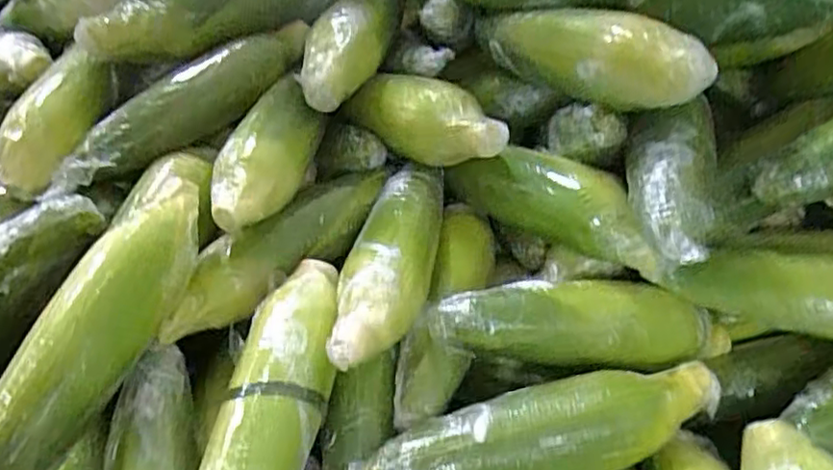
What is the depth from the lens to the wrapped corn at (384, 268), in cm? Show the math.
Edge pixels: (408, 164), (368, 360)
Real size parallel to the image plane ≈ 14.4 cm
Size in the image = sqrt((408 - 368)^2 + (360 - 164)^2) = 200 px
Focal length ≈ 660 px
Distance = focal length * real size / size in the image = 660 * 14.4 / 200 = 47.5 cm
